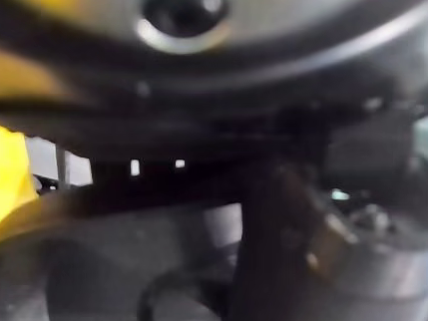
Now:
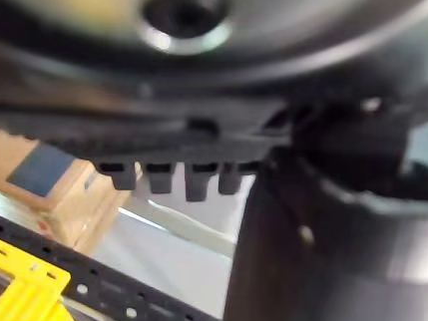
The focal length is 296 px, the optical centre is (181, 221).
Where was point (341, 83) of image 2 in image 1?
on the gripper
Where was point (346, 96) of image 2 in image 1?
on the gripper
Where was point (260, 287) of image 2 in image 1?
on the gripper
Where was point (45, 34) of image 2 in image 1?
on the gripper
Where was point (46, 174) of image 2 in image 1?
out of view
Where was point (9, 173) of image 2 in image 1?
out of view
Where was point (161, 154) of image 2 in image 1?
on the gripper
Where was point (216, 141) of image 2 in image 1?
on the gripper
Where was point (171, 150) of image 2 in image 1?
on the gripper
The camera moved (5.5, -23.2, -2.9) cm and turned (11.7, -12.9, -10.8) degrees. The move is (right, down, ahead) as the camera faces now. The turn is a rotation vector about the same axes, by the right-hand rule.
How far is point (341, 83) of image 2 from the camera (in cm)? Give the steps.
Match in image 1: it moves with the camera, so can't triangulate
Depth ≈ 4.9 cm
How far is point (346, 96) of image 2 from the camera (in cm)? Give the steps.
Match in image 1: it moves with the camera, so can't triangulate
Depth ≈ 5.1 cm
